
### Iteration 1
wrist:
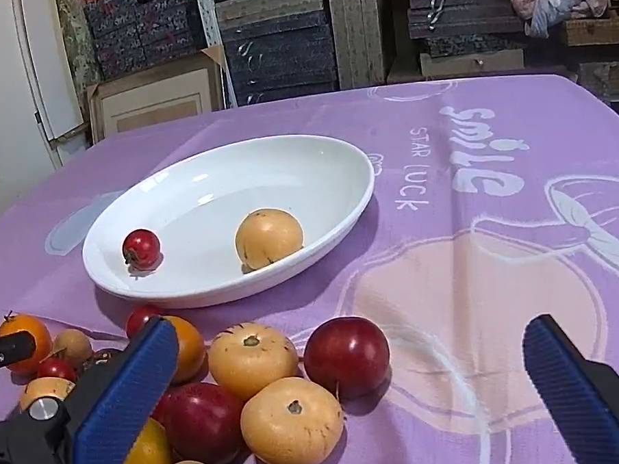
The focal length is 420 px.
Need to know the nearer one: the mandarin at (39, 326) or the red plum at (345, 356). the red plum

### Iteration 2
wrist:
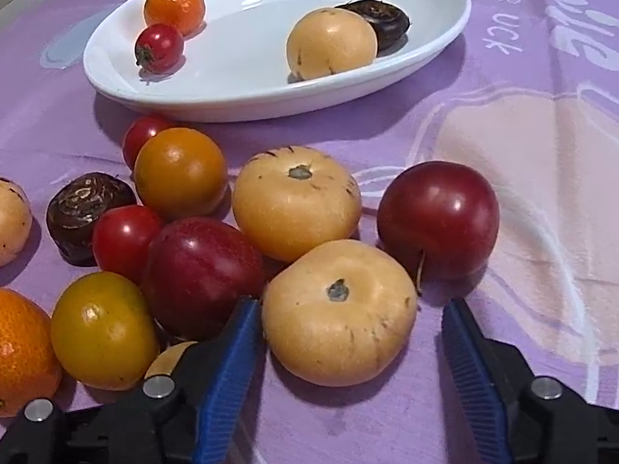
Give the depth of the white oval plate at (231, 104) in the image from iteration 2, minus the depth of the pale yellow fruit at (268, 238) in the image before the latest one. -100 mm
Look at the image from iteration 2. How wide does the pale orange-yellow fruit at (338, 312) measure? 43 mm
